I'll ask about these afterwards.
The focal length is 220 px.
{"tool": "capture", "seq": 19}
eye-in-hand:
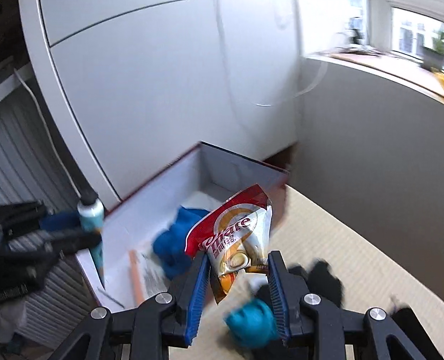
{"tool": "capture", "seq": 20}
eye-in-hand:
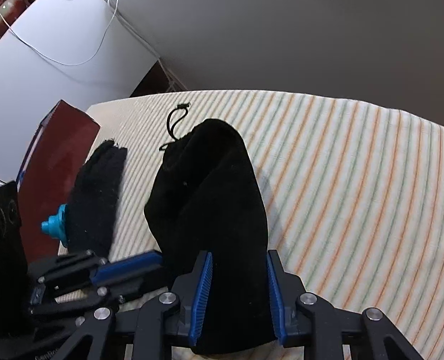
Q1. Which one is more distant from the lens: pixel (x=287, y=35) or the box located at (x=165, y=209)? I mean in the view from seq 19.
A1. pixel (x=287, y=35)

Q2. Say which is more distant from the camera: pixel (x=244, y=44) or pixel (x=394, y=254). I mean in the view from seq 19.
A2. pixel (x=394, y=254)

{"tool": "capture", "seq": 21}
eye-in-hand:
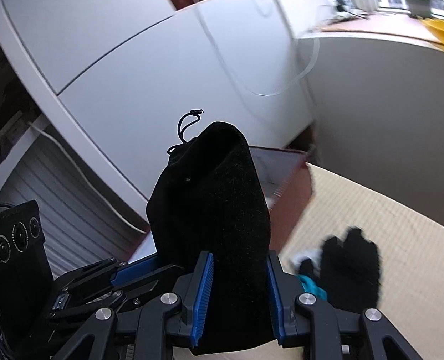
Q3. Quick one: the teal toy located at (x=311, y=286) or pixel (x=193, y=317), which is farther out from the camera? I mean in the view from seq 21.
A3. teal toy located at (x=311, y=286)

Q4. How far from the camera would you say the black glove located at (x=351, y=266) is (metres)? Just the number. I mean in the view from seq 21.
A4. 0.234

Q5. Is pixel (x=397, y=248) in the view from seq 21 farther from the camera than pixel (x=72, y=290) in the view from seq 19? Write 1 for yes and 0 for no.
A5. 0

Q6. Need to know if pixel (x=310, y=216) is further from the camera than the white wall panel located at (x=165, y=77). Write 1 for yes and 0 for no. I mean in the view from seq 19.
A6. 0

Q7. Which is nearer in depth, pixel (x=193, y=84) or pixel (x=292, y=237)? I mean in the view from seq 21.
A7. pixel (x=292, y=237)

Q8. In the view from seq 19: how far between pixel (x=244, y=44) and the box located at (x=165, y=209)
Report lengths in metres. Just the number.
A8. 0.420

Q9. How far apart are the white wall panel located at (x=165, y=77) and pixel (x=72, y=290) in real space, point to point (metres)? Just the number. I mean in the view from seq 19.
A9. 0.730

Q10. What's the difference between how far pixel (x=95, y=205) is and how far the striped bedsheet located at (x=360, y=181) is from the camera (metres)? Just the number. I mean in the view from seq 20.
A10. 0.102

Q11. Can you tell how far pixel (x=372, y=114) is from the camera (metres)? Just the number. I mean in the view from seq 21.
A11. 0.507

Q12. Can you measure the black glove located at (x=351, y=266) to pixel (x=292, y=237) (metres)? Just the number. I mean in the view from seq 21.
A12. 0.115

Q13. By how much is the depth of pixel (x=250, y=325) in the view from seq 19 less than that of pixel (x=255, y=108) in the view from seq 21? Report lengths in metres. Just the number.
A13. 0.389

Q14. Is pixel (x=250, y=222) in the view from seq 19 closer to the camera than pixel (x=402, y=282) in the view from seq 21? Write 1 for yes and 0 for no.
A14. 1

